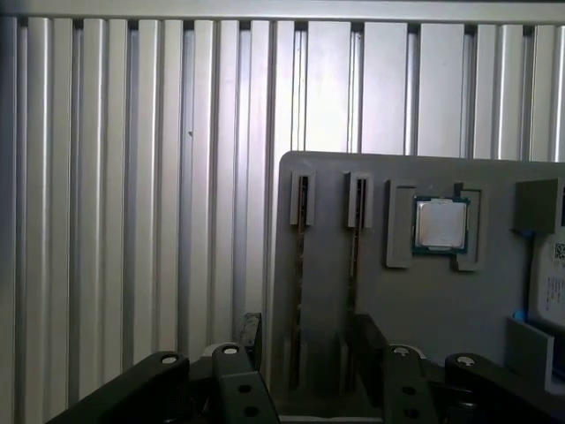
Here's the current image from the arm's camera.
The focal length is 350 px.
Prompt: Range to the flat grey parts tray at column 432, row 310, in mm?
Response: 237

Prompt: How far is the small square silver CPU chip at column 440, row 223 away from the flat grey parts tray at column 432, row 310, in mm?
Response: 61

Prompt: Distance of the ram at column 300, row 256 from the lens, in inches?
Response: 9.3

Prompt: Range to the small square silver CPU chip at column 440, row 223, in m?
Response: 0.224

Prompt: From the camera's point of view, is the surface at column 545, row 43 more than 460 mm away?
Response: Nope

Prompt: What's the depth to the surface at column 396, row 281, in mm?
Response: 237

